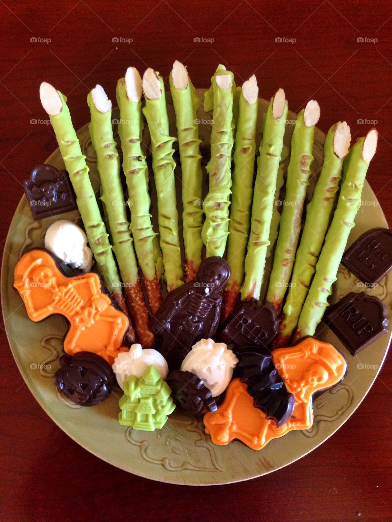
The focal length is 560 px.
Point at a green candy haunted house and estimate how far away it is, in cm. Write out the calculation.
Pixel: (145, 401)
Endpoints: (138, 429), (155, 367)
Size in pixels = sqrt((155 - 138)^2 + (429 - 367)^2) = 64 px
Physical size: about 4.5 cm
Depth = focal length * physical size / size in pixels = 560 * 4.5 / 64 = 39.4 cm
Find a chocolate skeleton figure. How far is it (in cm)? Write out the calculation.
Pixel: (71, 304)
Endpoints: (18, 260), (126, 350)
Size in pixels = sqrt((126 - 18)^2 + (350 - 260)^2) = 141 px
Physical size: about 10.0 cm
Depth = focal length * physical size / size in pixels = 560 * 10.0 / 141 = 39.7 cm
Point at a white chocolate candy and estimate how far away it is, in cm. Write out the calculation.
Pixel: (211, 364)
Endpoints: (194, 344), (228, 385)
Size in pixels = sqrt((228 - 194)^2 + (385 - 344)^2) = 53 px
Physical size: about 3.7 cm
Depth = focal length * physical size / size in pixels = 560 * 3.7 / 53 = 39.1 cm
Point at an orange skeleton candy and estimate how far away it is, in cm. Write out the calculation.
Pixel: (298, 381)
Endpoints: (213, 441), (339, 352)
Size in pixels = sqrt((339 - 213)^2 + (441 - 352)^2) = 154 px
Physical size: about 11.0 cm
Depth = focal length * physical size / size in pixels = 560 * 11.0 / 154 = 40.0 cm
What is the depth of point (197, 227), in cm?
41.4
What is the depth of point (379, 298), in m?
0.41
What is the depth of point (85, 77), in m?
0.45
